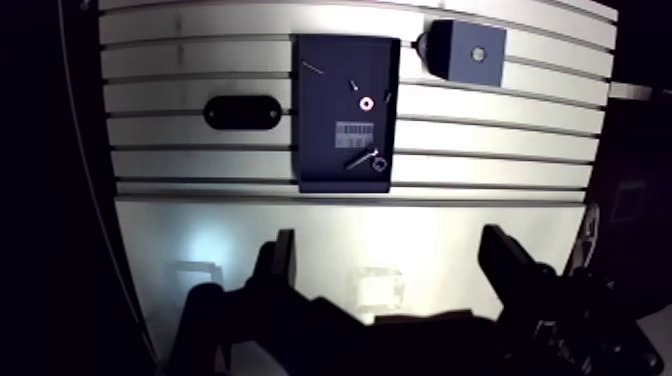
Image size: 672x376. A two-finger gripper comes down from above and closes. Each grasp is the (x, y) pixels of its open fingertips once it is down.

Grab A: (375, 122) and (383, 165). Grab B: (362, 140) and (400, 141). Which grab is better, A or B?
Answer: B

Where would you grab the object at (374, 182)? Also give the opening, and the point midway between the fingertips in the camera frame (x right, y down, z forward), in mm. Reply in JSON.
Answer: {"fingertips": [[348, 145], [405, 150]], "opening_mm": 79, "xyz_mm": [76, -60, 513]}

